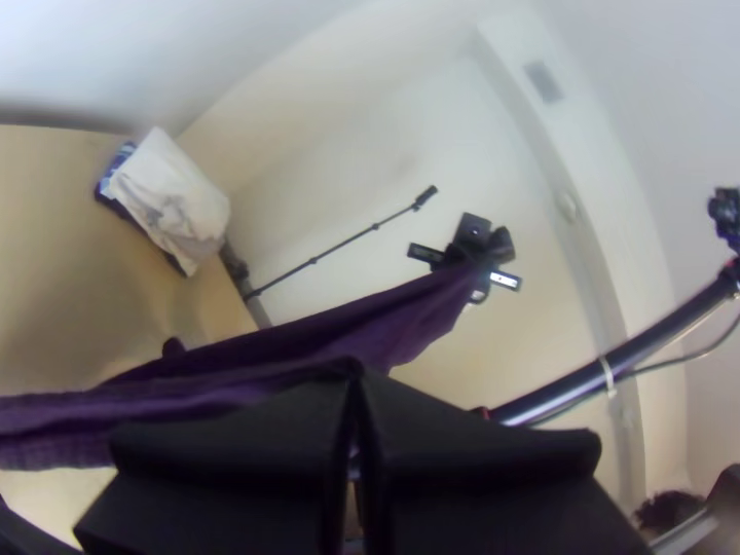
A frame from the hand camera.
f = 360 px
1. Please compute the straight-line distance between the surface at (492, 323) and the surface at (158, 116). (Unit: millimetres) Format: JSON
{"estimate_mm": 1967}
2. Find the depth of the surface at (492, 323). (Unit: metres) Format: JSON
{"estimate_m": 2.008}
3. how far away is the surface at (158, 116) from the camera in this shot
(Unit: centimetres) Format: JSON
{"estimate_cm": 97.9}
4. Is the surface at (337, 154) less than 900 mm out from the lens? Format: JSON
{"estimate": false}
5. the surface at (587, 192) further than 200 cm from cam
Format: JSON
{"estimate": false}
